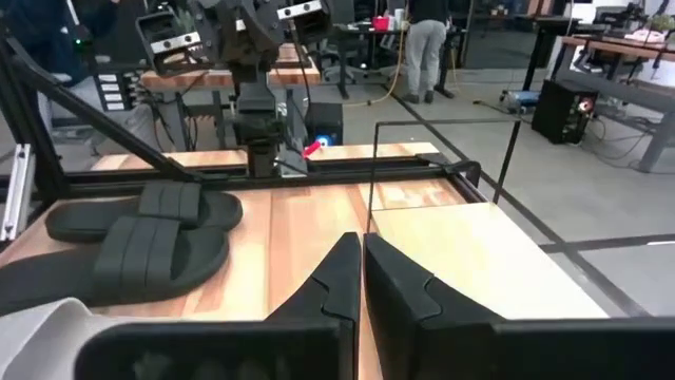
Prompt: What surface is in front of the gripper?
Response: A light wooden tabletop

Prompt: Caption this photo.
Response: A robot gripper's view of black slide sandals on a wooden table in a workshop.

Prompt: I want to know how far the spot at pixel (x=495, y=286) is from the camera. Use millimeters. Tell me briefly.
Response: 378 mm.

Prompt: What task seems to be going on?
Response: A robot seems to be about to handle a pair of sandals on a table, though its gripper isn't holding anything clearly visible.

